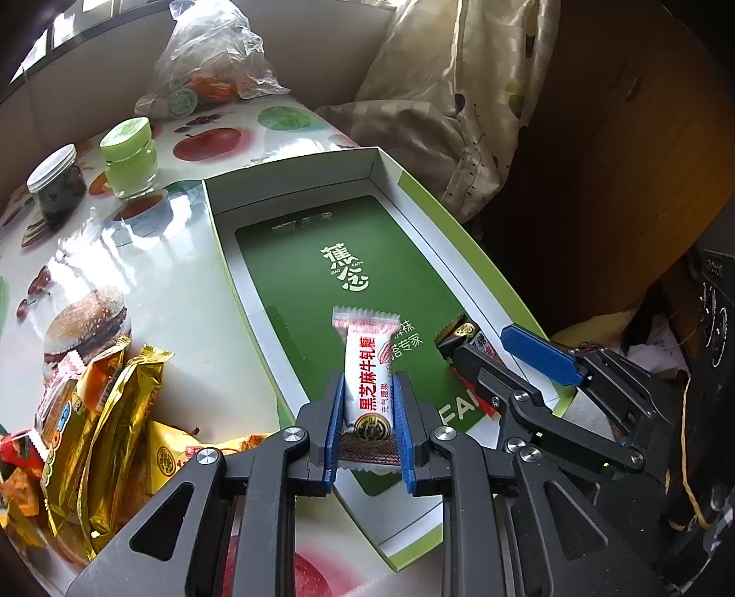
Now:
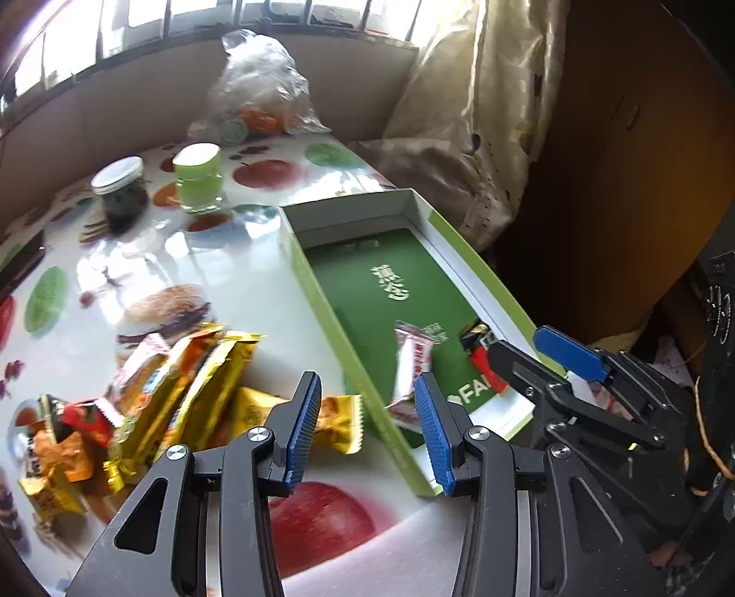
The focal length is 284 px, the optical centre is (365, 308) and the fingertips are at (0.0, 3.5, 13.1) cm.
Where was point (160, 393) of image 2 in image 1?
[69, 430]
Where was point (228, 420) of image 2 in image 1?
[143, 462]
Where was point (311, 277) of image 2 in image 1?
[226, 269]
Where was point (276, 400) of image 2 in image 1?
[190, 440]
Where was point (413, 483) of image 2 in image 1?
[371, 540]
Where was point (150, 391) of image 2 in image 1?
[60, 428]
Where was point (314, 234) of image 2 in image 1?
[252, 210]
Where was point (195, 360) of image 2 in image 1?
[102, 389]
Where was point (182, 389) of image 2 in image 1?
[92, 424]
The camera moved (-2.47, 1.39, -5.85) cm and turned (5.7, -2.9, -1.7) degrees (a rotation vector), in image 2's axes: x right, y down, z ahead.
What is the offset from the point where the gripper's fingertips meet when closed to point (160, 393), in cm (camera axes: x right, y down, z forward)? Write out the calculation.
Match in image 1: (69, 430)
Lens distortion: too large to triangulate
Estimated depth ≈ 13.0 cm
Right of the camera ≈ -12.2 cm
Down from the camera ≈ 5.0 cm
From the fingertips = (right, down, depth) - fingertips = (-12.2, 5.0, 13.0) - (0.0, 3.5, 13.1) = (-12.2, 1.5, -0.1) cm
Between the fingers? no
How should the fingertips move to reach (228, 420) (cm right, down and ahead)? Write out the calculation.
Match in image 1: (143, 462)
Lens distortion: too large to triangulate
Estimated depth ≈ 14.9 cm
Right of the camera ≈ -8.4 cm
Down from the camera ≈ 6.8 cm
From the fingertips = (right, down, depth) - fingertips = (-8.4, 6.8, 14.9) - (0.0, 3.5, 13.1) = (-8.4, 3.3, 1.8) cm
Between the fingers? no
